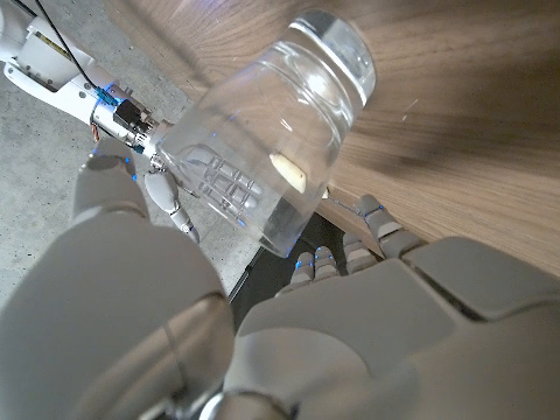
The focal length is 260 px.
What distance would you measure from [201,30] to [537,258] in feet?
1.138

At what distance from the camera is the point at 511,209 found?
0.503 feet

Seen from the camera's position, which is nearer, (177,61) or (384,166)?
(384,166)

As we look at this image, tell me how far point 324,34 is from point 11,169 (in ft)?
3.017

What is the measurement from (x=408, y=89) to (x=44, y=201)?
3.143 feet

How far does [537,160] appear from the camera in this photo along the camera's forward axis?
0.378ft

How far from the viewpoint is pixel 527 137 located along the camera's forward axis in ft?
0.359

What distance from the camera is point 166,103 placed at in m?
0.835

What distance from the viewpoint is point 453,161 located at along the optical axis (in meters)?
0.158

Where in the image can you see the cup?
[265,145]

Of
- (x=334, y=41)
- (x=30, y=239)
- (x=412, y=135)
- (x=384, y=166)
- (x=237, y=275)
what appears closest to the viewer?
(x=334, y=41)

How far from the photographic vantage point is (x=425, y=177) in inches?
7.68

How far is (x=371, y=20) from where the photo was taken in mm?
119

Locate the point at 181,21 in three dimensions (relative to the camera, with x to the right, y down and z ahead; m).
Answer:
(-0.112, -0.197, 0.301)

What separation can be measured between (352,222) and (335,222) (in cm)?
20.9

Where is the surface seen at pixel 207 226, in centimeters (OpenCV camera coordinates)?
(-28.1, 6.1, 100.4)

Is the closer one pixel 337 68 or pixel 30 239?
pixel 337 68

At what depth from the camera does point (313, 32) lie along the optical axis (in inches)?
5.19
